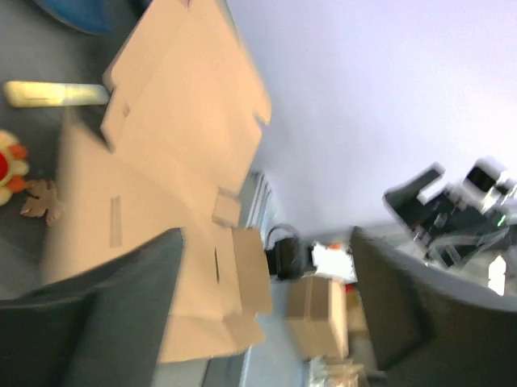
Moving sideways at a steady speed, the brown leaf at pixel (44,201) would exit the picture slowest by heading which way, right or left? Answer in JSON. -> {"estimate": "right"}
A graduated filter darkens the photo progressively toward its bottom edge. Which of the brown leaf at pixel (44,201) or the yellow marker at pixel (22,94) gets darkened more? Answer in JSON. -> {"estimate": "the brown leaf"}
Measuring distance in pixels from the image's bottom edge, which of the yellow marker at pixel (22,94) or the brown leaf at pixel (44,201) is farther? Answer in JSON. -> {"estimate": "the yellow marker"}
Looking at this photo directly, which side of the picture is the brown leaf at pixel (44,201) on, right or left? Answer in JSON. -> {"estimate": "left"}
